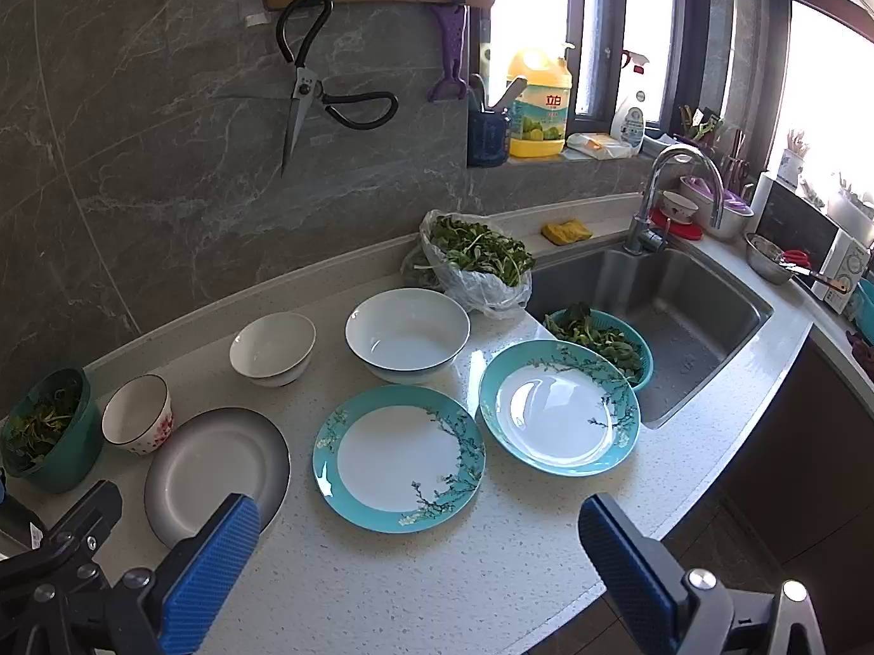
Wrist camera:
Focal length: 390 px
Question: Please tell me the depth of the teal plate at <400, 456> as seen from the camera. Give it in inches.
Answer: I'd say 17.3in.

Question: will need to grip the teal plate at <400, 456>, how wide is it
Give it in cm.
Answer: Somewhere near 19.2cm.

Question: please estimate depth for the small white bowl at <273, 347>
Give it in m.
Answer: 0.553m from the camera.

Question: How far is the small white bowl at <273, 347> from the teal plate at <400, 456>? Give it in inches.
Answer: I get 10.4in.

